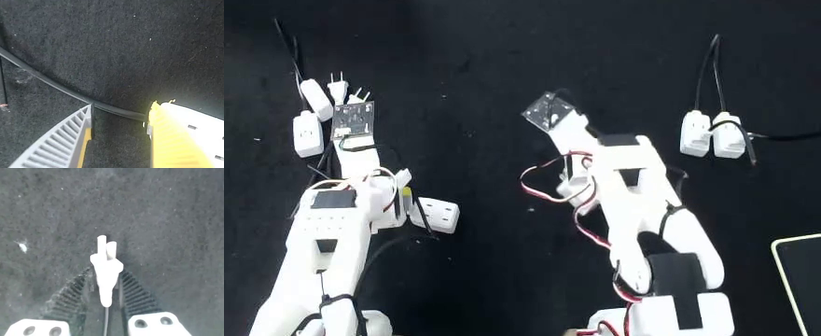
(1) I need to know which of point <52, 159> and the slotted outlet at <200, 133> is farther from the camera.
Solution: The slotted outlet at <200, 133> is deeper.
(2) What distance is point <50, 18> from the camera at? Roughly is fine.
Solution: 13 centimeters, roughly.
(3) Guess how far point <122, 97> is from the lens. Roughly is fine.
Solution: Point <122, 97> sits about 14 centimeters away.
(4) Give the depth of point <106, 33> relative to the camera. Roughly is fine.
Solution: Roughly 13 centimeters.
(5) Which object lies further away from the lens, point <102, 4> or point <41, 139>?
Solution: Point <102, 4> is the farther one.
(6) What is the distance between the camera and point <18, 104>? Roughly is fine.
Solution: Close to 14 centimeters.
